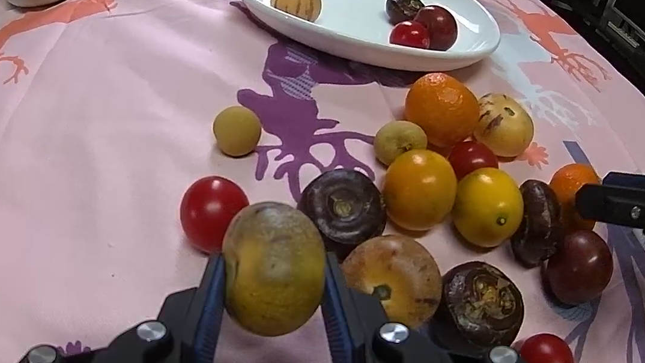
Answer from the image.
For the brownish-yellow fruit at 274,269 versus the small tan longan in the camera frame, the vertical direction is down.
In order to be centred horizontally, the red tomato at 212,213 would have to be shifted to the right.
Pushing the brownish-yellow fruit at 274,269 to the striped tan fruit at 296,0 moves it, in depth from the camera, farther
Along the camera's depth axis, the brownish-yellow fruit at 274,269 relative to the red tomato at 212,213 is closer.
